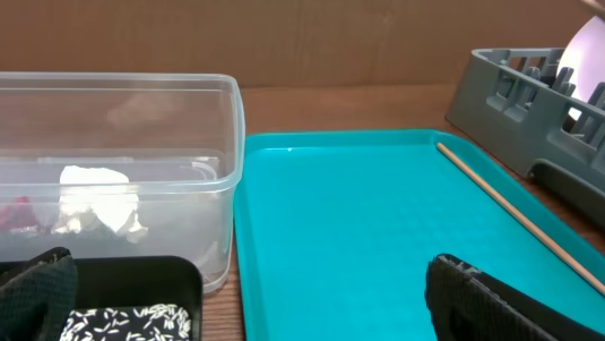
### Sideways distance, fingertips to the thin wooden chopstick at 547,240? (Unit: mm) Positive means right.
268

### Sideways distance, fingertips to the teal tray at 356,203? (Unit: mm) Positive means right.
104

### Forward gap along the tool axis between gripper tips and the teal tray at 356,203? (Unit: mm)
233

### 400 mm forward along the gripper axis — would that still leave it short of the thin wooden chopstick at 547,240?
no

